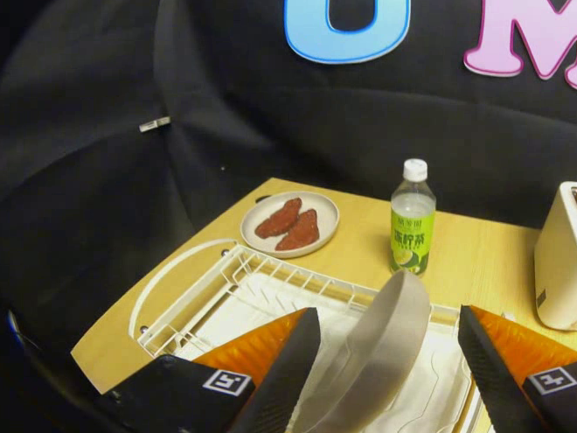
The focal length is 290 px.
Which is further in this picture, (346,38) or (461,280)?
(346,38)

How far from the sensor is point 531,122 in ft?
1.16

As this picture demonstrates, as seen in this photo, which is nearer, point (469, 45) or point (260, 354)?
point (260, 354)

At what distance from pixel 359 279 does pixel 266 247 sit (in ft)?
0.59

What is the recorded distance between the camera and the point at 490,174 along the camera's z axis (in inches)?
18.28

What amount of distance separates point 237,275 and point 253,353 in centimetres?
36.4

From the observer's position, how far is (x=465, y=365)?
0.816 feet

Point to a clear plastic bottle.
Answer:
(413,218)

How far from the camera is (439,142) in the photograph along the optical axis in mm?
486

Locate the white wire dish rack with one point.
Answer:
(221,289)

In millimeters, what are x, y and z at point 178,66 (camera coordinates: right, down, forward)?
(-376, -473, 695)

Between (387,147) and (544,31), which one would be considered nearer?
(544,31)

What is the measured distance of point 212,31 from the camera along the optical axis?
59.7 centimetres

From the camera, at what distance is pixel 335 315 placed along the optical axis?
0.36 metres

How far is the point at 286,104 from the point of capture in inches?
24.51

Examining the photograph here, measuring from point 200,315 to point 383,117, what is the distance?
0.53 meters

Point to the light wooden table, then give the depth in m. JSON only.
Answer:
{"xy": [479, 258], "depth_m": 0.395}

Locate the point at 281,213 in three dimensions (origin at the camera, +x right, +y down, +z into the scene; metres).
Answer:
(-0.016, -0.006, 0.575)

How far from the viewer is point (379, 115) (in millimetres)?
520

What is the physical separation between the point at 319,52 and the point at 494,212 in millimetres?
553

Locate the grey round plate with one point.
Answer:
(374,367)
